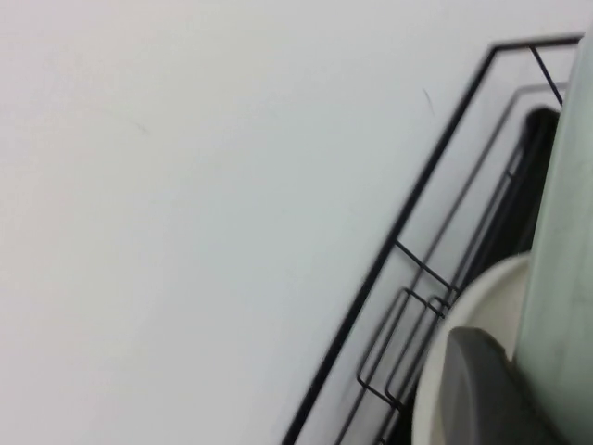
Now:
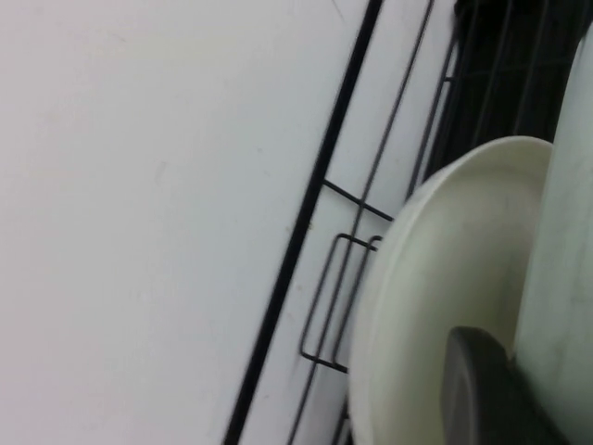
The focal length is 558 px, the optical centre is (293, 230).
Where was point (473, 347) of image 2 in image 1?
on the gripper
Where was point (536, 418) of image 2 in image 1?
on the gripper
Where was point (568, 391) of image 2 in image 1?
on the gripper
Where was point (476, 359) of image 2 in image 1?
on the gripper
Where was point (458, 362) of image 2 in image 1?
on the gripper
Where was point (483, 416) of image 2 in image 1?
on the gripper
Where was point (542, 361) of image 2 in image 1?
on the gripper
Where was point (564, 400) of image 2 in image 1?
on the gripper
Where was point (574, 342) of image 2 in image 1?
on the gripper
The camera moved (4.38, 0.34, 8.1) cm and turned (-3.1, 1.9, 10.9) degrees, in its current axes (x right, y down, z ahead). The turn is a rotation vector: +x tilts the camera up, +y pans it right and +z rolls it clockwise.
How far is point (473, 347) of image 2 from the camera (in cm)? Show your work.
Same point in image 1: it moves with the camera, so can't triangulate
Estimated depth ≈ 10.0 cm
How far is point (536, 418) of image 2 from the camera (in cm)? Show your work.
Same point in image 1: it moves with the camera, so can't triangulate
Estimated depth ≈ 7.8 cm
